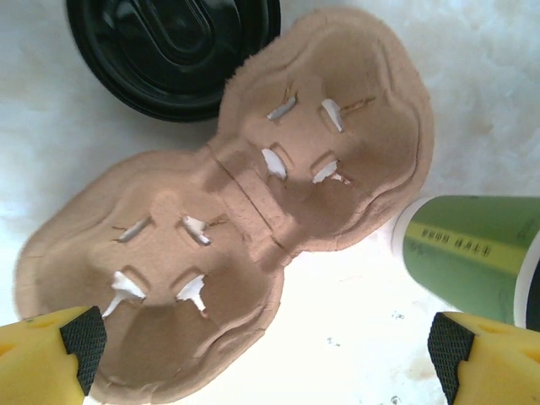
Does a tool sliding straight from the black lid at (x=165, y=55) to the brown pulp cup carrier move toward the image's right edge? yes
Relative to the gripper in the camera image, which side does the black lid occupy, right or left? left
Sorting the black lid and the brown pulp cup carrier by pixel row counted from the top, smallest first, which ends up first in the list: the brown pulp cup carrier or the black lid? the black lid
